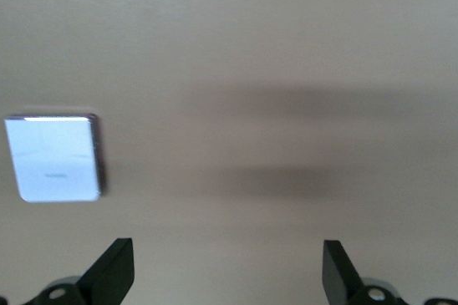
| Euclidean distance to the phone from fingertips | 8.8 in |
